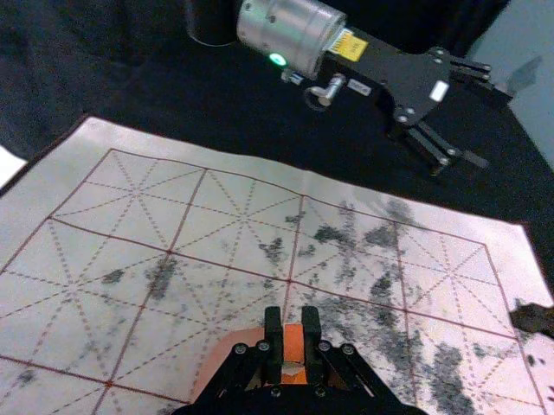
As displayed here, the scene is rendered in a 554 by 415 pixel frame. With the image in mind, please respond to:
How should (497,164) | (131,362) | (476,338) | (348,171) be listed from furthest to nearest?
(497,164), (348,171), (476,338), (131,362)

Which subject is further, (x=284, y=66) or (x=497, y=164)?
(x=497, y=164)

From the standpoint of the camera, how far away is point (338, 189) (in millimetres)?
359

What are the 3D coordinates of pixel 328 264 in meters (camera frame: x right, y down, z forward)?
(0.046, 0.049, 0.292)

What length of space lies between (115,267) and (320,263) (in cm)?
16.3

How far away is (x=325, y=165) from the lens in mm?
382

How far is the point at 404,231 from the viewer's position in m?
0.34

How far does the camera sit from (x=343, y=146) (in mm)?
414

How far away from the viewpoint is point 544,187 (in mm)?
443

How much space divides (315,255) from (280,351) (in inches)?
6.10

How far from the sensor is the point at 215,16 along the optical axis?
29.0cm

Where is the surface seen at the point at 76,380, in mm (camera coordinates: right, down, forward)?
(-118, 103, 201)

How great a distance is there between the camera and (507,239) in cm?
36.0

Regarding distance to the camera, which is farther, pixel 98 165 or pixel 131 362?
pixel 98 165

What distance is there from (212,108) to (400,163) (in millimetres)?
238

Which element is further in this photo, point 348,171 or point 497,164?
point 497,164

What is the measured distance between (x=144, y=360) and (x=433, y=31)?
2.768ft

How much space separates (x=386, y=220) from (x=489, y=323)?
0.405ft

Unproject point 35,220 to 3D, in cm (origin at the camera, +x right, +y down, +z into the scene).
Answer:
(-18.8, 1.0, 26.5)

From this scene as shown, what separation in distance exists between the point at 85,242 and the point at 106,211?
0.110 feet

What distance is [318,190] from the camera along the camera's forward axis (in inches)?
13.87

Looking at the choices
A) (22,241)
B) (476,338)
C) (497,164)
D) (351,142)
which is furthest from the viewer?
(497,164)

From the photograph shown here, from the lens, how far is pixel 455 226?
35.8cm
